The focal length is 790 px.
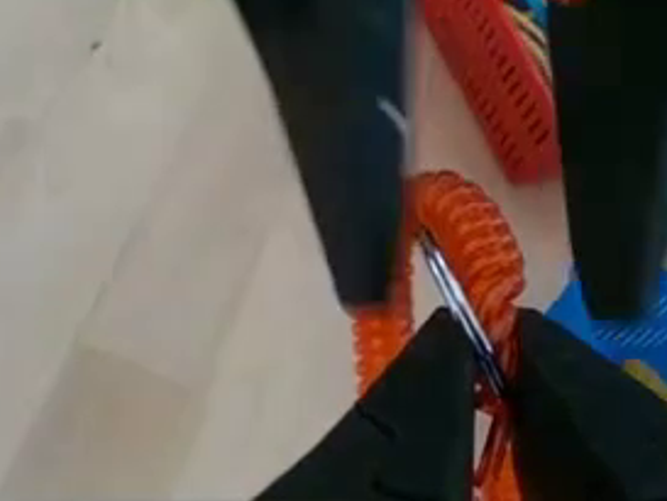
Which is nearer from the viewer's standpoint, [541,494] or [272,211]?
[541,494]

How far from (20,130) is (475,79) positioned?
0.209 metres

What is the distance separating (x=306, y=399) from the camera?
0.293 metres

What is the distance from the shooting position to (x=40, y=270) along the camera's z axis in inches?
10.82

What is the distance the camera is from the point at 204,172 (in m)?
0.317

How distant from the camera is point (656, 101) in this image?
12.8 centimetres

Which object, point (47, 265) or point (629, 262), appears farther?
point (47, 265)

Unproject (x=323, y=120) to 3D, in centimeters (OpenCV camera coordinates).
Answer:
(-0.1, -1.9, 11.3)

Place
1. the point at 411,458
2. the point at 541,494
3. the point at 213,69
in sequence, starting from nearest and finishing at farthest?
the point at 411,458 < the point at 541,494 < the point at 213,69

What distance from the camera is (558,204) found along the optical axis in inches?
15.63

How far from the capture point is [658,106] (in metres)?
0.128

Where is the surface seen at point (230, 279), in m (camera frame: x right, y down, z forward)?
(-0.037, 0.011, 0.302)

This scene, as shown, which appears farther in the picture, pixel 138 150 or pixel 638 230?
pixel 138 150

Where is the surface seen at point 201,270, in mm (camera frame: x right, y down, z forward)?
(-47, 7, 298)

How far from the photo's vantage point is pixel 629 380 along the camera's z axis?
7.9 centimetres

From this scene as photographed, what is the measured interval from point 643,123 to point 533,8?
0.965 feet

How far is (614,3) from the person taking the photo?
14.4cm

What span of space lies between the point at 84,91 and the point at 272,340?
0.391 feet

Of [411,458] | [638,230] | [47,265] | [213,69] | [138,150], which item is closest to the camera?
[411,458]

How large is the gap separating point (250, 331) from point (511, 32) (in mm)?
181

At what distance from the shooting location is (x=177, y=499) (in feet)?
0.853

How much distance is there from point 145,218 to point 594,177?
196 mm
